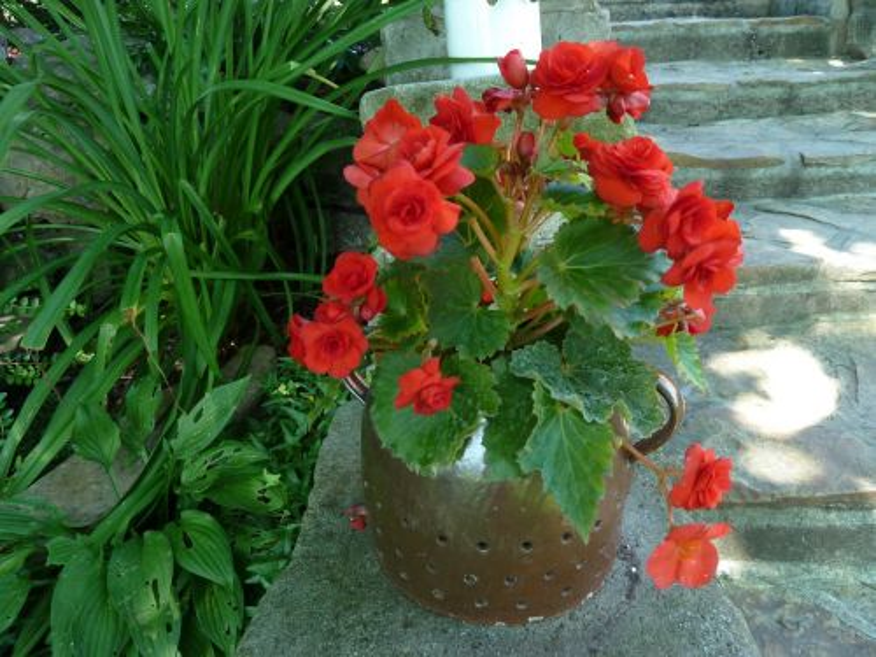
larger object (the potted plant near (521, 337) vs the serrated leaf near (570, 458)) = potted plant
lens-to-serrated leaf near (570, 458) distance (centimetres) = 95.9
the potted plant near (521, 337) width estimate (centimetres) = 34.1
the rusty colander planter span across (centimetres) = 21.8
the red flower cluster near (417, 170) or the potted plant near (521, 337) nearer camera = red flower cluster
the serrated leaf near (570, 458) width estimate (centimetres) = 7.4
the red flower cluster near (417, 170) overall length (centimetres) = 13.3
